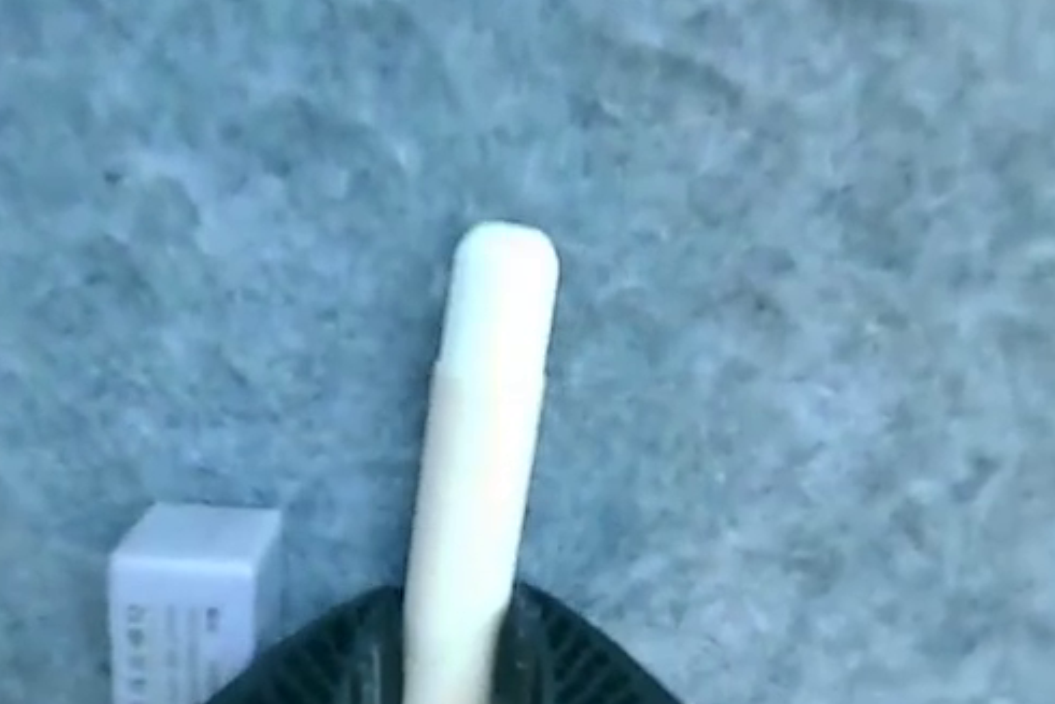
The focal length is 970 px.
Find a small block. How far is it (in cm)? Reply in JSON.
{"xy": [190, 612], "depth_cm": 10.2}
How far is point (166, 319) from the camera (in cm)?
10.9
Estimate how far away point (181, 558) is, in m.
0.103
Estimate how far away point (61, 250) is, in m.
0.107
